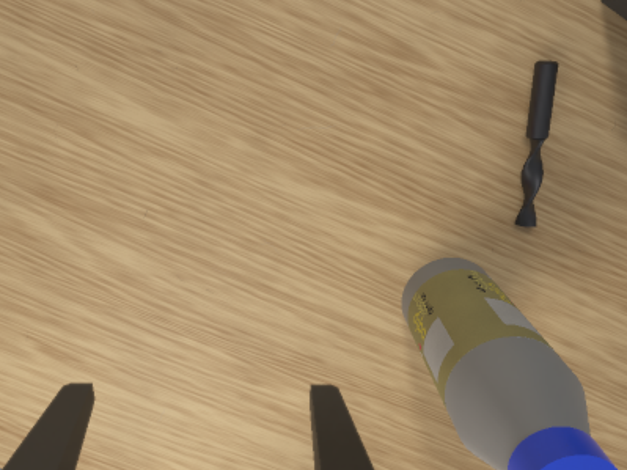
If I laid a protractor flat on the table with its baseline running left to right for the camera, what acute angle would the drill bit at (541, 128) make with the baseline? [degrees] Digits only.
89
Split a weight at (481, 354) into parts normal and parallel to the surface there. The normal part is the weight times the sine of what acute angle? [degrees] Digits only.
0
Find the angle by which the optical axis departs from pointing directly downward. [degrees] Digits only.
20
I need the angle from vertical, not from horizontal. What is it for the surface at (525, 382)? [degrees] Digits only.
22
